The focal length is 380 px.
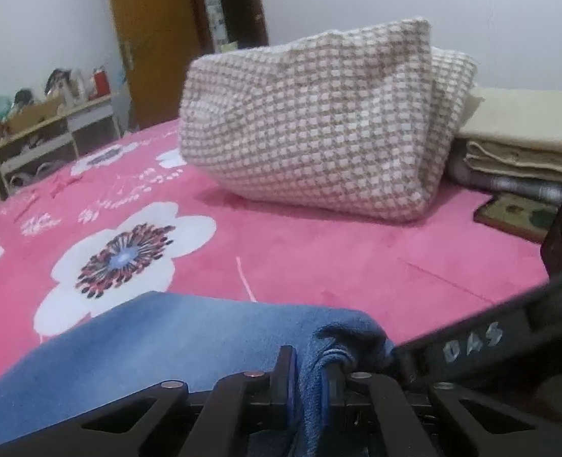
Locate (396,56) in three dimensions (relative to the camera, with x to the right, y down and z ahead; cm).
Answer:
(11.0, -17.3, 33.6)

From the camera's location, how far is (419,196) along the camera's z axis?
1.084 ft

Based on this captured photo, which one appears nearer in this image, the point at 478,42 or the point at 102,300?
the point at 102,300

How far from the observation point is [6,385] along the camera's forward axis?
0.162 metres

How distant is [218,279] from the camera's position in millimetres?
332

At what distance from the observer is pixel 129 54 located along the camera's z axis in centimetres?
199.0

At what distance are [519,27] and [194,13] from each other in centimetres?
221.4

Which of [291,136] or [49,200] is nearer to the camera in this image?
[291,136]

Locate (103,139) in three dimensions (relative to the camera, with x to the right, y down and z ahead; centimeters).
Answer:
(-105.8, -54.6, 205.4)

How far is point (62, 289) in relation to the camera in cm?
38.6

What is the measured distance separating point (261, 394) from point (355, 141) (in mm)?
298

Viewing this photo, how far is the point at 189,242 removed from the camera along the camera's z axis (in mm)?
417

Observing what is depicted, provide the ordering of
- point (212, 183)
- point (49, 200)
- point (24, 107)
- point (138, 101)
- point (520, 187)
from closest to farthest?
point (520, 187)
point (212, 183)
point (49, 200)
point (24, 107)
point (138, 101)

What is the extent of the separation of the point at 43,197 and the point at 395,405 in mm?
952

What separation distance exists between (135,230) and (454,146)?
0.408 metres

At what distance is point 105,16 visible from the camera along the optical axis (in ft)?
6.651

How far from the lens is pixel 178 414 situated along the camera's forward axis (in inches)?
3.26

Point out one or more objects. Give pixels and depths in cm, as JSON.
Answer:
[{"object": "checked blanket", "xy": [323, 124], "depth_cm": 37.0}, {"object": "pink bed", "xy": [308, 251], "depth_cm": 34.4}, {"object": "blue denim garment", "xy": [166, 342], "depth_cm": 19.6}]
